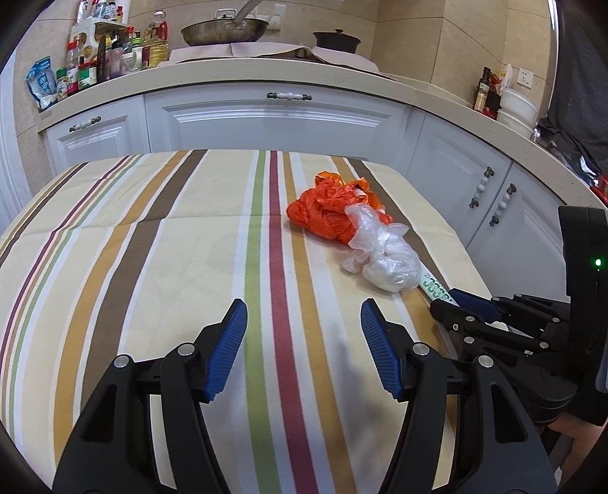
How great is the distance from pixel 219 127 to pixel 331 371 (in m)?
0.619

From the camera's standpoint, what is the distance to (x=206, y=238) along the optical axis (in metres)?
0.209

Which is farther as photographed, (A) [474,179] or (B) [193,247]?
(A) [474,179]

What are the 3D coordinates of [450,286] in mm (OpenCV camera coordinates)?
(146, 41, 202)

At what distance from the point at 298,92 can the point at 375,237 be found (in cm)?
53.7

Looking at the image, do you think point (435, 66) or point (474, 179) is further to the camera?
point (435, 66)

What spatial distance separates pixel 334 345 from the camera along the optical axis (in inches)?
5.88

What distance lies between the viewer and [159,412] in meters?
0.094

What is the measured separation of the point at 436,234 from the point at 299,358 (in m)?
0.231

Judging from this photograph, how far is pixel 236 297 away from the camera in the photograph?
168 millimetres

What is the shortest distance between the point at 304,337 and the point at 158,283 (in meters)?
0.124

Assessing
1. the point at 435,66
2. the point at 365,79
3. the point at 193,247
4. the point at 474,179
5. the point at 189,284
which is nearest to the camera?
the point at 189,284

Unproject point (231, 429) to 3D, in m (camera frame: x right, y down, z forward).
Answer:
(-0.042, 0.105, 0.099)

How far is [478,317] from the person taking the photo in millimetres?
128

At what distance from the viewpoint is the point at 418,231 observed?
0.264m

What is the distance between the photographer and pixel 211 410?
0.105m

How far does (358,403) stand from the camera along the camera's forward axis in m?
0.119

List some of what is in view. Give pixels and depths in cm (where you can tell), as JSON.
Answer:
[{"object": "pot", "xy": [336, 39]}, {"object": "pan", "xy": [224, 30]}, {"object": "tube", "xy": [433, 285], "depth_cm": 18.7}, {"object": "crumpled clear plastic bag", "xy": [384, 254]}, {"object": "crumpled orange plastic bag", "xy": [330, 209], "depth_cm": 20.1}]
